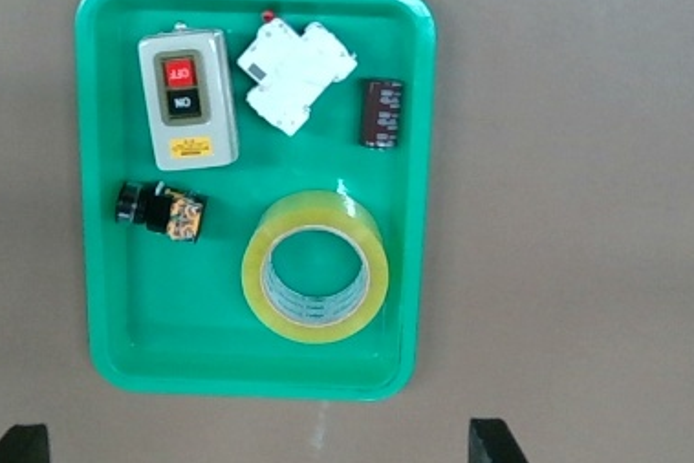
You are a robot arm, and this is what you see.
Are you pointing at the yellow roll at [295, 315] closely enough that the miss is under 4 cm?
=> Nope.
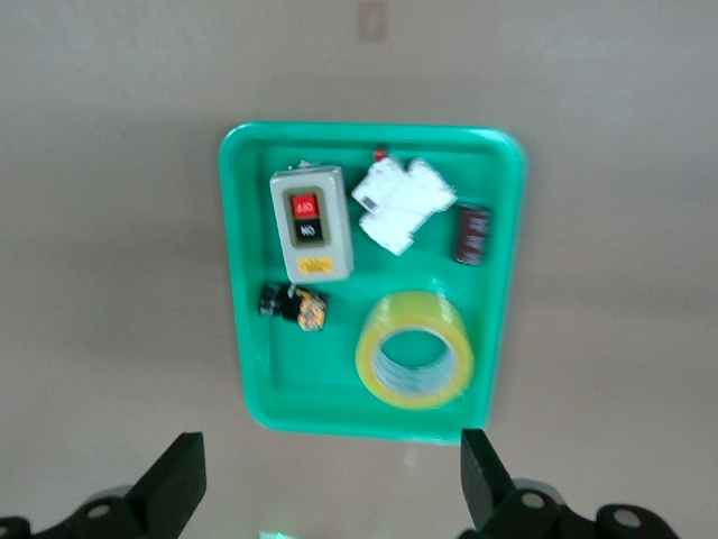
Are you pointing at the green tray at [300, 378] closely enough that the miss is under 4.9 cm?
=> Nope.
